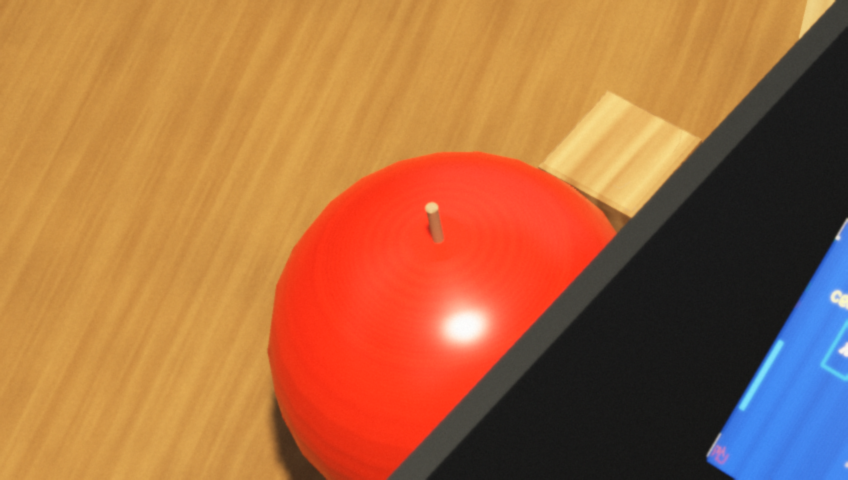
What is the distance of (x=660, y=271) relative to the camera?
50.5 centimetres

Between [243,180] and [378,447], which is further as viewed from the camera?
[243,180]

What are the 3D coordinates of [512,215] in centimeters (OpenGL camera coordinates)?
(1.8, 0.5, -56.3)

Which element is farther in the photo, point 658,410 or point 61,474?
point 61,474

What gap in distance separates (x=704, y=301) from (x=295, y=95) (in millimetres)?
182

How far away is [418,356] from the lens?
1.807 feet

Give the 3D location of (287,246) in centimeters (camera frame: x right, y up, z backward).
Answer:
(-3.2, -0.2, -65.6)

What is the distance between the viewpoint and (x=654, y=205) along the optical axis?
1.636 ft

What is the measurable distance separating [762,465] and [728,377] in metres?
0.121

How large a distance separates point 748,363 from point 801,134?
56mm

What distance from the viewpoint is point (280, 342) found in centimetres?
57.4

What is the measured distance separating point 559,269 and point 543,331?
0.074m

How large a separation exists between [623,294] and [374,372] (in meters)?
0.074

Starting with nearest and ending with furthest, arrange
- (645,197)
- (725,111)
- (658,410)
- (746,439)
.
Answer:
(746,439) < (658,410) < (645,197) < (725,111)

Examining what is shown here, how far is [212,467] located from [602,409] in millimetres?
135

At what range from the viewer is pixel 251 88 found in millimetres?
686

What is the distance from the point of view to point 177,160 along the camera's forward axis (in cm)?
67.5

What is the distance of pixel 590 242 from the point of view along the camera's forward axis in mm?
568

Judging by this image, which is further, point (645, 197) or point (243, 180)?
point (243, 180)

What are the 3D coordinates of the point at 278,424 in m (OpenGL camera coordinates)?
(-0.032, -0.041, -0.627)

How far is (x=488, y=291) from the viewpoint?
553mm

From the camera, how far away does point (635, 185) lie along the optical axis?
620mm

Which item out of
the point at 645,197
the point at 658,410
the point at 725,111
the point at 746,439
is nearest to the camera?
the point at 746,439
